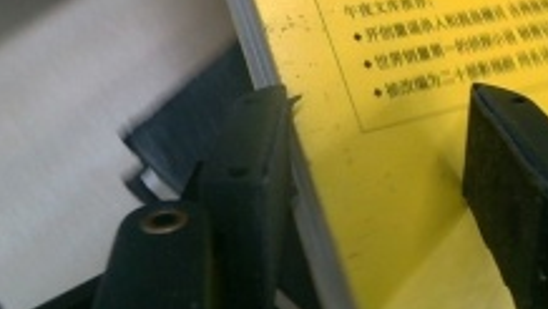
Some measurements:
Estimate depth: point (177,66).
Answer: The estimated depth of point (177,66) from the camera is 0.161 m.
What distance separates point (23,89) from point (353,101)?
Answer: The segment joining point (23,89) and point (353,101) has a length of 0.097 m.
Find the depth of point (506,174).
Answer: Point (506,174) has a depth from the camera of 0.077 m.
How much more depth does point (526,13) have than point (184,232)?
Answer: In this image, point (526,13) is behind point (184,232) by roughly 0.049 m.
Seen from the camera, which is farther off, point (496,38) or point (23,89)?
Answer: Comparing point (23,89) and point (496,38), the more distant object is point (23,89).
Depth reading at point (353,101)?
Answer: The distance between the lens and point (353,101) is 0.093 m.
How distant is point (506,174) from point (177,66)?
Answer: Measured point to point, point (177,66) and point (506,174) are 0.108 m apart.
